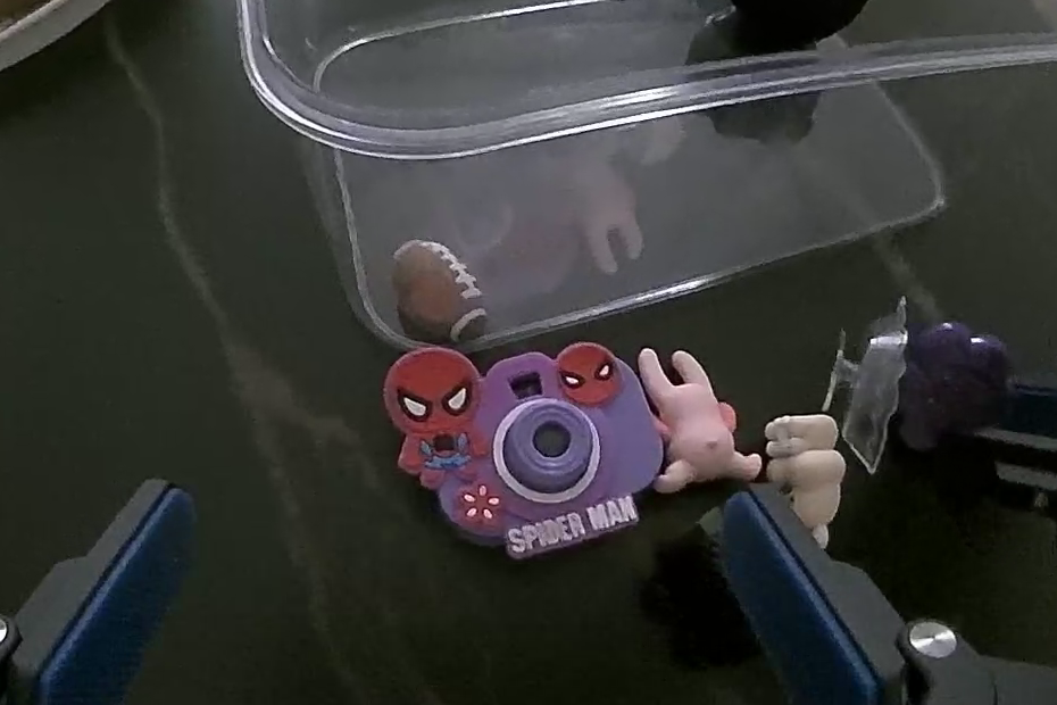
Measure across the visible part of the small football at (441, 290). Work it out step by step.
True span ≈ 2.2 cm
Endpoints: (395, 300), (477, 283)
Apparent span = √((477 - 395)² + (300 - 283)²) = 84 px
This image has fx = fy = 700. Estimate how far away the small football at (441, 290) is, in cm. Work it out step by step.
Depth = focal length · true span / apparent span = 700 · 2.2 / 84 = 18.3 cm
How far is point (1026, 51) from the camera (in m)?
0.122
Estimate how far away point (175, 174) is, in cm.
22.3
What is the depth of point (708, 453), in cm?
16.0
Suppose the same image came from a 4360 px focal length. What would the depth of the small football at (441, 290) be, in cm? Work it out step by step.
Depth = focal length · true span / apparent span = 4360 · 2.2 / 84 = 114.2 cm
